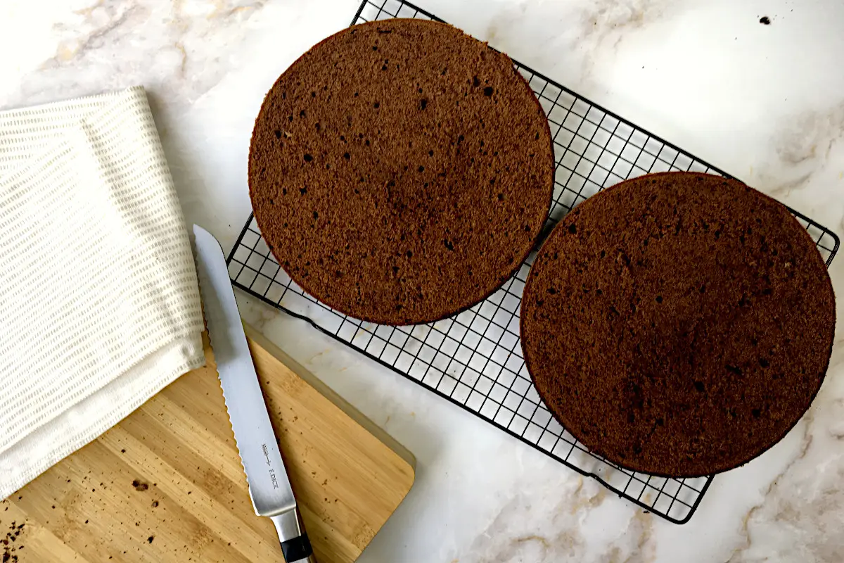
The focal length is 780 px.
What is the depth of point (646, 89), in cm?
66.2
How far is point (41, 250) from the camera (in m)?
0.610
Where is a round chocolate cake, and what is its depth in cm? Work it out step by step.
Pixel: (678, 324)
Edges: (523, 337), (832, 309)
Apparent span = √((832 − 523)² + (337 − 309)²) = 310 px
Real span ≈ 22.8 cm
Distance = focal length × real span / apparent span = 780 × 22.8 / 310 = 57.4 cm
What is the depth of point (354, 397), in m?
0.664
